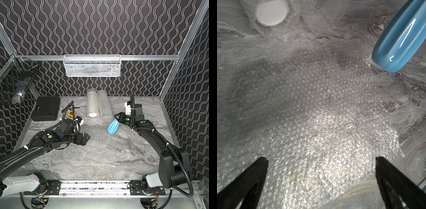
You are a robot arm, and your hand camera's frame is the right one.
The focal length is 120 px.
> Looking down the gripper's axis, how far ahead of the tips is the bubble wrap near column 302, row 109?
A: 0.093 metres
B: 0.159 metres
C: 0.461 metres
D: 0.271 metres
B
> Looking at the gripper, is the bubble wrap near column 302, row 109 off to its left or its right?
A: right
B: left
B
